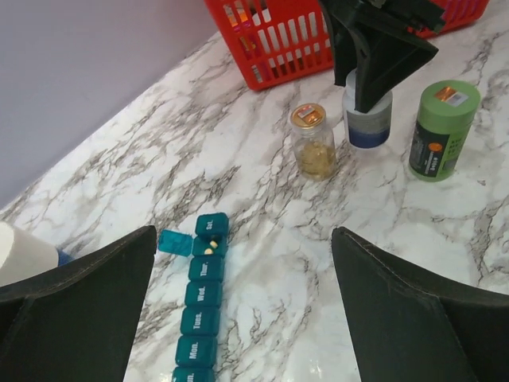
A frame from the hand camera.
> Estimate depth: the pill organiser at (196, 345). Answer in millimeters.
The depth is 314 millimeters.
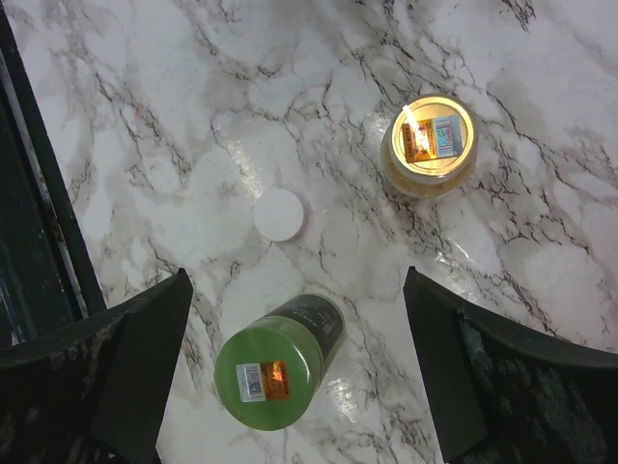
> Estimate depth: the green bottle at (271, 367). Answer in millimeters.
The depth is 176 millimeters.
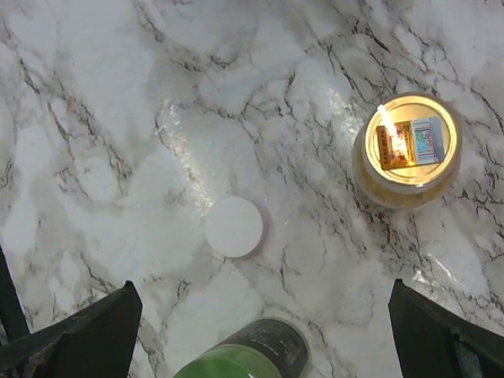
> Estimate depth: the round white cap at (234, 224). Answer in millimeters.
The depth is 279 millimeters.
